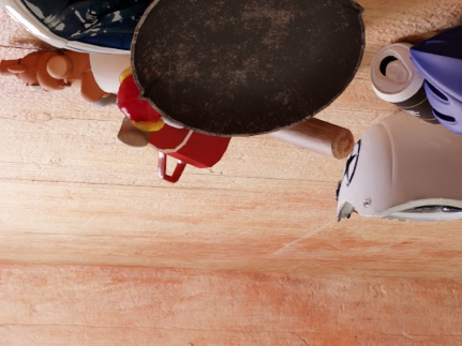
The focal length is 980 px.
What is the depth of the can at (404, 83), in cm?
115.9
